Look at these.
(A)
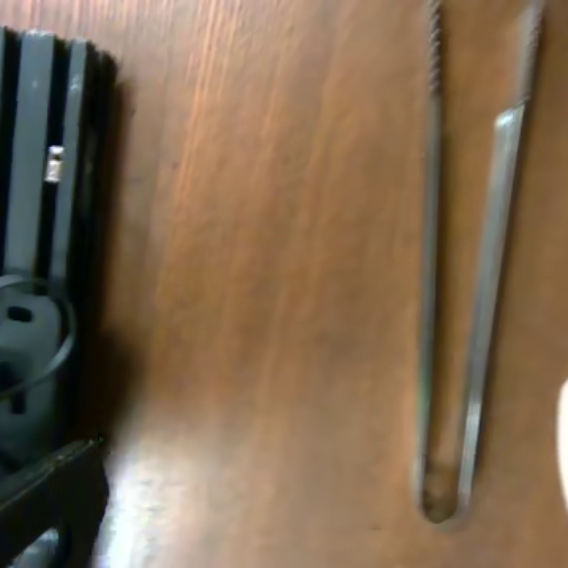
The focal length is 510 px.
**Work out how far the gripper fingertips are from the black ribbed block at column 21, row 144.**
193 millimetres

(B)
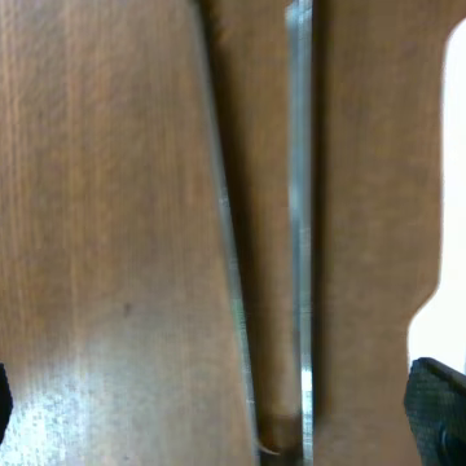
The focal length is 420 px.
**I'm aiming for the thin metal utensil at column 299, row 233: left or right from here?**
right

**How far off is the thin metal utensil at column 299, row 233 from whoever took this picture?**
158 millimetres

